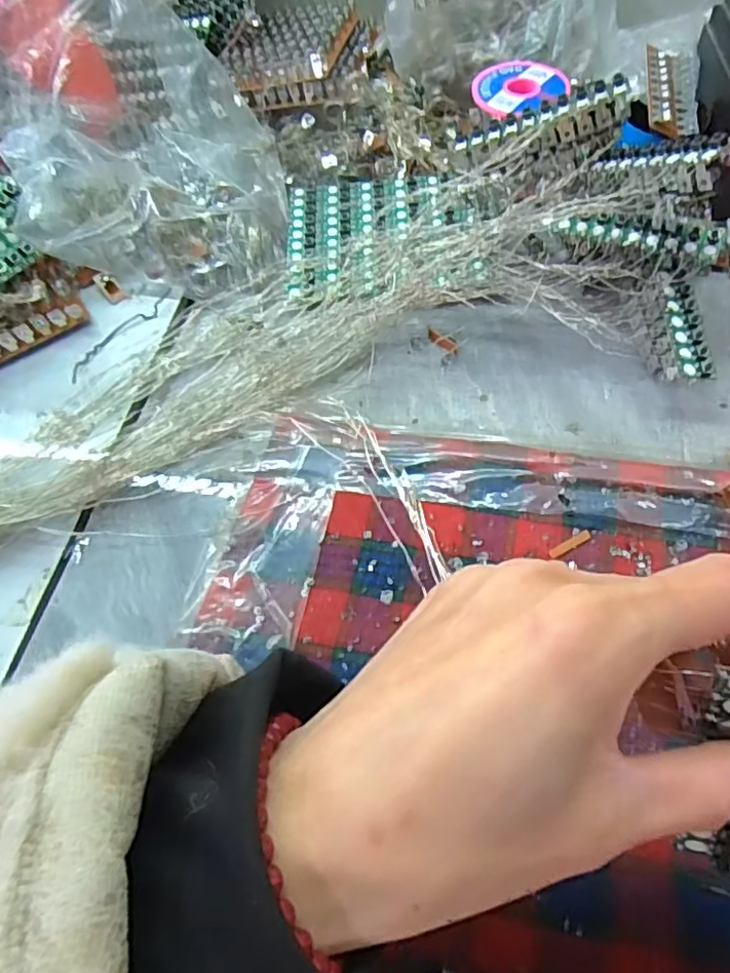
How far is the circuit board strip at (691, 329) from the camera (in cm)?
30.5
